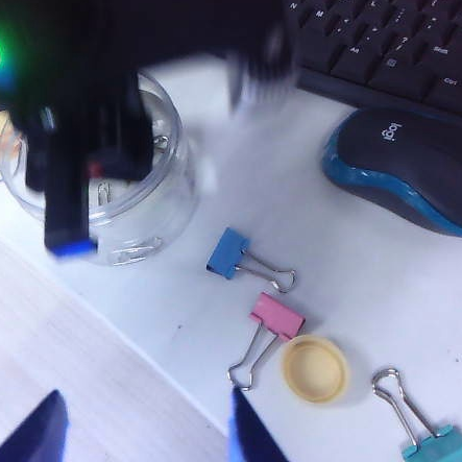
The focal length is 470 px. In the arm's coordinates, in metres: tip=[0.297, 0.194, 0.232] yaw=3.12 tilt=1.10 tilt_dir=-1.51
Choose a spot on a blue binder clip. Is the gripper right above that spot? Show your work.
Blue binder clip: pixel (225, 254)
Spot straight below the gripper: (229, 457)
Gap right in the image ~ 0.002 m
Gap up in the image ~ 0.100 m
Image right, in the arm's axes = (cos(yaw), sin(yaw)) = (cos(3.12), sin(3.12)) = (-1.000, 0.022)
Image up, in the arm's axes = (-sin(yaw), cos(yaw)) = (-0.022, -1.000)
Move = gap right * image right + gap up * image up = 0.002 * (-1.000, 0.022) + 0.100 * (-0.022, -1.000) = (-0.004, -0.100) m
New position = tip + move = (0.297, 0.194) + (-0.004, -0.100) = (0.293, 0.094) m
Length of the move = sqrt((-0.004)**2 + (-0.100)**2) = 0.100 m
Lined up (within 0.02 m)? 0.100 >= 0.02, so no
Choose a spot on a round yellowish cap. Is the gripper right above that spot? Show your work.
Round yellowish cap: pixel (314, 369)
Spot straight below the gripper: (229, 457)
Gap right in the image ~ 0.044 m
Gap up in the image ~ 0.039 m
Image right, in the arm's axes = (cos(yaw), sin(yaw)) = (cos(3.12), sin(3.12)) = (-1.000, 0.022)
Image up, in the arm's axes = (-sin(yaw), cos(yaw)) = (-0.022, -1.000)
Move = gap right * image right + gap up * image up = 0.044 * (-1.000, 0.022) + 0.039 * (-0.022, -1.000) = (-0.045, -0.038) m
New position = tip + move = (0.297, 0.194) + (-0.045, -0.038) = (0.252, 0.156) m
Length of the move = sqrt((-0.045)**2 + (-0.038)**2) = 0.059 m
Lined up (within 0.02 m)? 0.059 >= 0.02, so no
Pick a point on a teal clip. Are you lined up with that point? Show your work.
Teal clip: pixel (438, 446)
Spot straight below the gripper: (229, 457)
Gap right in the image ~ 0.094 m
Gap up in the image ~ 0.004 m
Image right, in the arm's axes = (cos(yaw), sin(yaw)) = (cos(3.12), sin(3.12)) = (-1.000, 0.022)
Image up, in the arm's axes = (-sin(yaw), cos(yaw)) = (-0.022, -1.000)
Move = gap right * image right + gap up * image up = 0.094 * (-1.000, 0.022) + 0.004 * (-0.022, -1.000) = (-0.094, -0.002) m
New position = tip + move = (0.297, 0.194) + (-0.094, -0.002) = (0.203, 0.192) m
Length of the move = sqrt((-0.094)**2 + (-0.002)**2) = 0.094 m
Lined up (within 0.02 m)? 0.094 >= 0.02, so no
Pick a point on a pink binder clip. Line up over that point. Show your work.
Pink binder clip: pixel (274, 317)
Spot straight below the gripper: (229, 457)
Gap right in the image ~ 0.027 m
Gap up in the image ~ 0.064 m
Image right, in the arm's axes = (cos(yaw), sin(yaw)) = (cos(3.12), sin(3.12)) = (-1.000, 0.022)
Image up, in the arm's axes = (-sin(yaw), cos(yaw)) = (-0.022, -1.000)
Move = gap right * image right + gap up * image up = 0.027 * (-1.000, 0.022) + 0.064 * (-0.022, -1.000) = (-0.028, -0.063) m
New position = tip + move = (0.297, 0.194) + (-0.028, -0.063) = (0.269, 0.131) m
Length of the move = sqrt((-0.028)**2 + (-0.063)**2) = 0.069 m
Lined up before the move (within 0.02 m)? 0.069 >= 0.02, so no
